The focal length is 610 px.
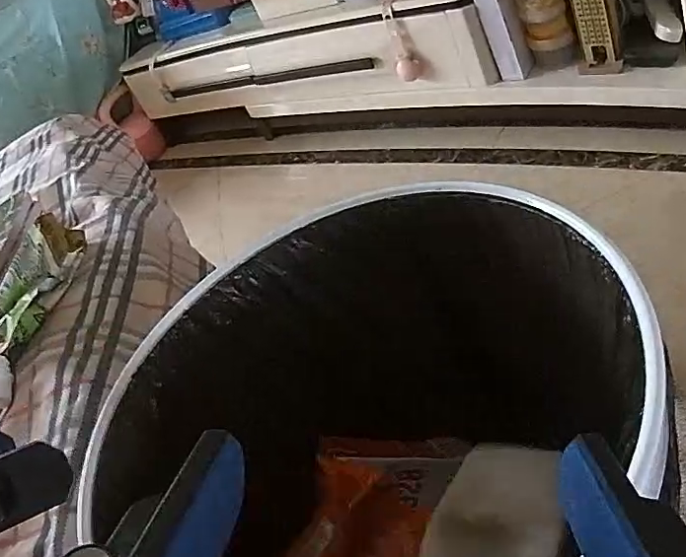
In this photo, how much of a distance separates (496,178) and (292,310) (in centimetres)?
88.5

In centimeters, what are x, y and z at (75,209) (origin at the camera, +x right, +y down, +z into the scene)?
(-22.6, -5.8, 47.6)

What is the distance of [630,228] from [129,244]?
2.439 ft

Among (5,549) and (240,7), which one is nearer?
(5,549)

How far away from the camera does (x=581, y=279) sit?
19.7 centimetres

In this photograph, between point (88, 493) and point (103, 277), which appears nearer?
point (88, 493)

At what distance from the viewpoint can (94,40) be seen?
1639 millimetres

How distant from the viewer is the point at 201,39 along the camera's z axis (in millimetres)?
1451

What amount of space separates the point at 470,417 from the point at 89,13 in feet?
5.88

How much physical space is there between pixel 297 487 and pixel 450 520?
8.0cm

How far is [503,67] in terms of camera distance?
1.07 metres

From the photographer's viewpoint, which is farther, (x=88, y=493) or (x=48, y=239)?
(x=48, y=239)

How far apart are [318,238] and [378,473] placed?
11.2 centimetres

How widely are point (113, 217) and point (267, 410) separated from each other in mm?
226

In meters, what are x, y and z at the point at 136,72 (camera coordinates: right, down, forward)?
(-0.613, -0.601, 1.643)

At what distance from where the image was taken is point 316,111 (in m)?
1.38

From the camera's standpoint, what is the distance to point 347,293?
0.888ft

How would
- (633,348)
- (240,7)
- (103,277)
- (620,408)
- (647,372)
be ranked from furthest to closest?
(240,7)
(103,277)
(620,408)
(633,348)
(647,372)

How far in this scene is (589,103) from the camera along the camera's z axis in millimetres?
988

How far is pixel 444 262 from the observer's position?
0.829ft

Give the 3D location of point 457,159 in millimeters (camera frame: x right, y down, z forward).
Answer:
(223, -236, 1168)

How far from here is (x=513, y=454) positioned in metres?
0.25

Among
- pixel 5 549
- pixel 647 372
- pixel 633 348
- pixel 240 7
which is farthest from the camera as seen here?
pixel 240 7
